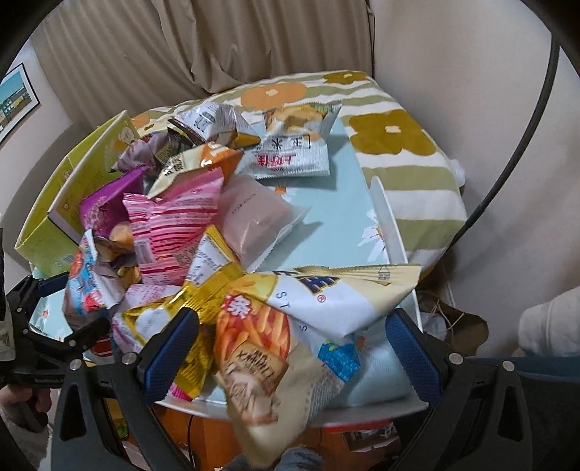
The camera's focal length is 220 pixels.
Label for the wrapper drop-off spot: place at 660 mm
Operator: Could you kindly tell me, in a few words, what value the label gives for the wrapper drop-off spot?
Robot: 660 mm
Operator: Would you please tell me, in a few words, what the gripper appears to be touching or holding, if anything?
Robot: Apparently a crumpled, shiny wrapper
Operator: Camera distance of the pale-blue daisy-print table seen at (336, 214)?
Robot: around 21.5 centimeters
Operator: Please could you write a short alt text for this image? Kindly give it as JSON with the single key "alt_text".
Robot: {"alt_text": "A pile of colourful crumpled wrappers on a table, with black gripper parts in the foreground."}
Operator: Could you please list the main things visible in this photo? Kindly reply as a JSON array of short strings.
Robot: ["crumpled wrappers and packets", "table", "cushioned seat", "black gripper parts", "black cable", "wall"]
